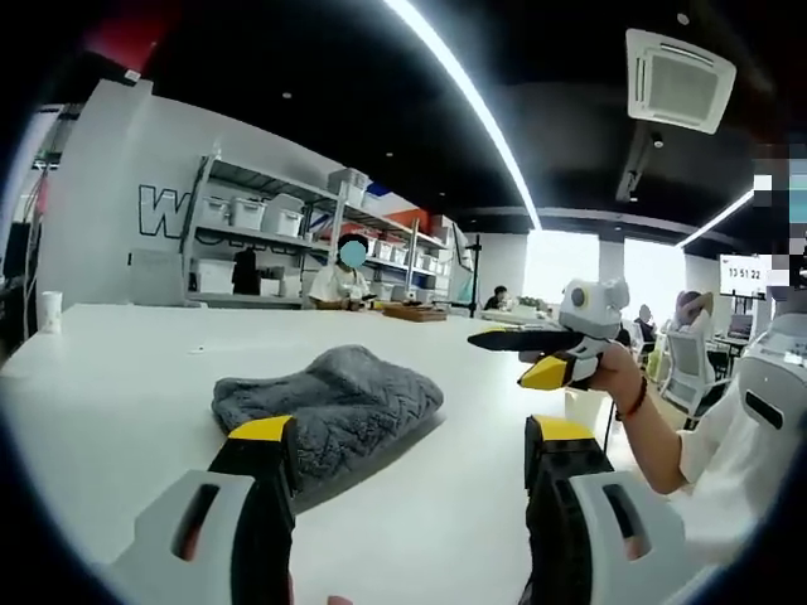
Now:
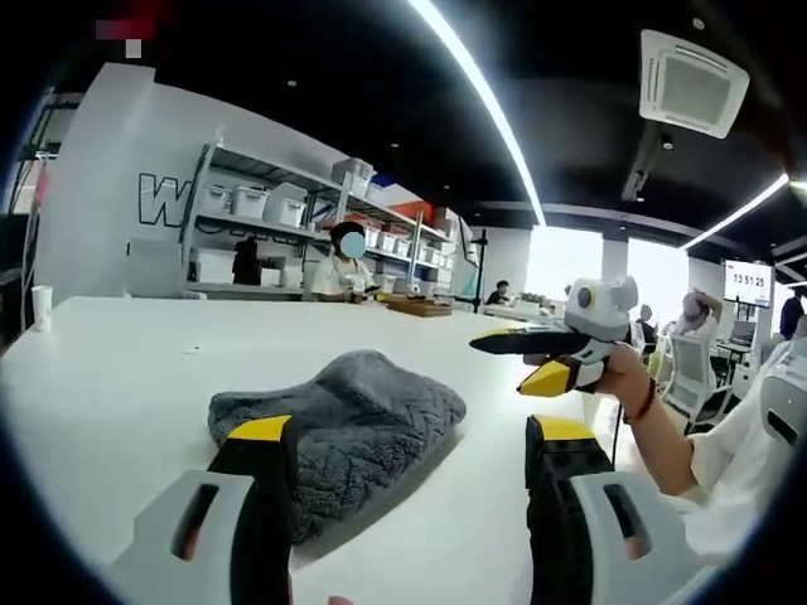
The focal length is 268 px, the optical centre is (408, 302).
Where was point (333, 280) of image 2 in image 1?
[331, 288]
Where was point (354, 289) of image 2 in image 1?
[352, 296]
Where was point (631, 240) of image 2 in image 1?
[626, 240]
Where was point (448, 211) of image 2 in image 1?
[444, 218]
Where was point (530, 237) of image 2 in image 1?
[526, 241]
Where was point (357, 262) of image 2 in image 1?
[356, 272]
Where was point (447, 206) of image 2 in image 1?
[442, 213]
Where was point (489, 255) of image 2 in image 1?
[485, 260]
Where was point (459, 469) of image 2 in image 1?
[433, 448]
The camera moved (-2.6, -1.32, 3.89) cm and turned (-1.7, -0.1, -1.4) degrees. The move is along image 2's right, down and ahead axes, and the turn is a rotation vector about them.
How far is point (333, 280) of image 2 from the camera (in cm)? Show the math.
Match in image 1: (331, 288)
Lens distortion: small
With the camera's turn undone = (331, 288) rotated by (1.7, 0.1, 1.4) degrees = (332, 278)
Disparity in y = 278 - 280 = -2 px, too small to triangulate
Depth by eye ~ 174.5 cm
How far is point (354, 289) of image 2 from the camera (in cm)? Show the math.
Match in image 1: (352, 296)
Lens distortion: small
With the camera's turn undone = (352, 296) rotated by (1.7, 0.1, 1.4) degrees = (353, 287)
Disparity in y = 287 - 289 = -2 px, too small to triangulate
Depth by eye ~ 158.6 cm
